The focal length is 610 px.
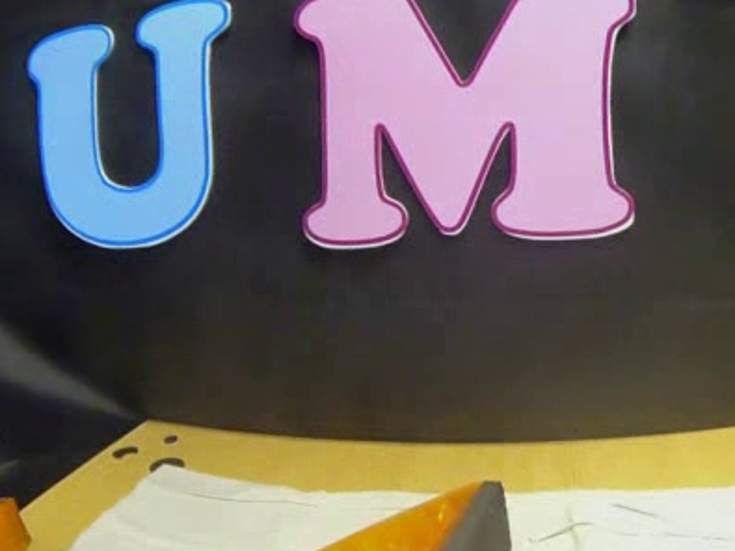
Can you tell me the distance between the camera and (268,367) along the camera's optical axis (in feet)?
2.60

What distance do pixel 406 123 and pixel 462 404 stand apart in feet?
1.30

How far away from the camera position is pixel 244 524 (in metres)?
0.66

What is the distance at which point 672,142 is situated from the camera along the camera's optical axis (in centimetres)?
58.0

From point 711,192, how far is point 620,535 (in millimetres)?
455

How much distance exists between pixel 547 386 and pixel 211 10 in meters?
0.67

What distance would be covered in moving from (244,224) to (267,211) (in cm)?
3.8

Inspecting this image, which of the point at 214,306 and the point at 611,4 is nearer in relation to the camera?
the point at 611,4

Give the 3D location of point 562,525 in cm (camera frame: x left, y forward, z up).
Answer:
(-18.1, 57.1, -30.9)

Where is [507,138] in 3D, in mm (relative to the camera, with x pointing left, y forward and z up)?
(-147, 623, 169)

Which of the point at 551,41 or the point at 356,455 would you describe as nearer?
the point at 551,41

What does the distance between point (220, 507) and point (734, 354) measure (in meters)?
0.70

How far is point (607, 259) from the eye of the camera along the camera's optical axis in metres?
0.64

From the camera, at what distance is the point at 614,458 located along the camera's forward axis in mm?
693

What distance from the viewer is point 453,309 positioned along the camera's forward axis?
2.312ft

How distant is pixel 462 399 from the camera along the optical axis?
0.75 meters

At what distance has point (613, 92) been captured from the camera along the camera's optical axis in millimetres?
578

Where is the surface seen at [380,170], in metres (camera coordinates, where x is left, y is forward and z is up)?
(-0.011, 0.663, 0.130)

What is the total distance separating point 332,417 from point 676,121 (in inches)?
23.98

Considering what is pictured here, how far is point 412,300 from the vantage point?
712mm
